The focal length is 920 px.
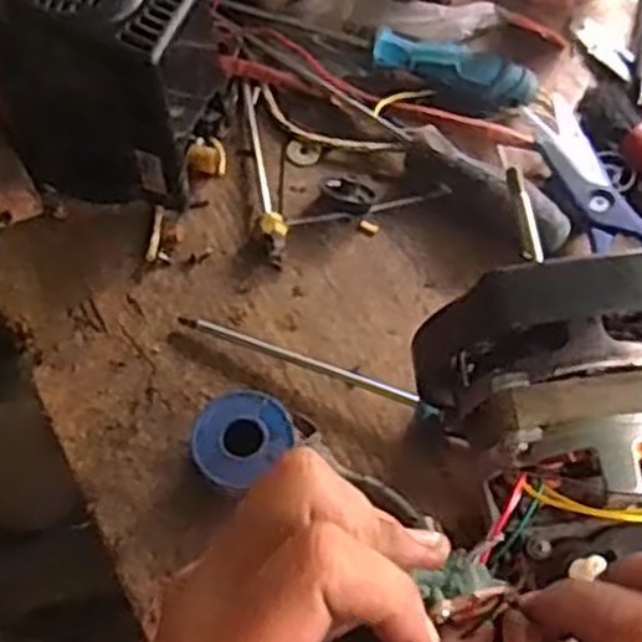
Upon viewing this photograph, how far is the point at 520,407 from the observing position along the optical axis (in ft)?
1.104

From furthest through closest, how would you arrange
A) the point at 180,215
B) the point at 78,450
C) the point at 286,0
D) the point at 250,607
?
1. the point at 286,0
2. the point at 180,215
3. the point at 78,450
4. the point at 250,607

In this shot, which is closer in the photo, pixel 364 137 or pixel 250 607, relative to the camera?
pixel 250 607

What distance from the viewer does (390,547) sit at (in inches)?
9.17

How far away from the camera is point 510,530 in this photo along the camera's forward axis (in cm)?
33.4

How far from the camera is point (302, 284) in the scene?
564mm

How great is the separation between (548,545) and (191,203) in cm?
34.2

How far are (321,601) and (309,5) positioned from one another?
1.735ft

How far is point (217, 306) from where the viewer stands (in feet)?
1.831

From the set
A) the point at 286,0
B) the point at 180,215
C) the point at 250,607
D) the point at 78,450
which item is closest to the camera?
the point at 250,607

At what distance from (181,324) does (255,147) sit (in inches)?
5.36

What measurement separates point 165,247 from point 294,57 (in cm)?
16.6

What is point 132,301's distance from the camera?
1.826 ft

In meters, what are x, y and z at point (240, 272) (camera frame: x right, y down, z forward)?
(-0.049, -0.029, 0.569)

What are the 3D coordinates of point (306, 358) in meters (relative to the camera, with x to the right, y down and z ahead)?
(-0.009, 0.022, 0.541)

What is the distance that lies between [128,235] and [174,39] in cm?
13.6

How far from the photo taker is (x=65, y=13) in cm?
48.4

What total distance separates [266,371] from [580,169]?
230mm

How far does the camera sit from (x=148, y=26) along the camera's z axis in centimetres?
48.7

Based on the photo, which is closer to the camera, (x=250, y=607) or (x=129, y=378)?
(x=250, y=607)

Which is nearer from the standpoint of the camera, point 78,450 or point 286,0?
point 78,450

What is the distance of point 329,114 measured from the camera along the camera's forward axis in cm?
62.7

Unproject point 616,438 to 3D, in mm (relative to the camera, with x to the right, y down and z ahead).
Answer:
(106, 42, 325)
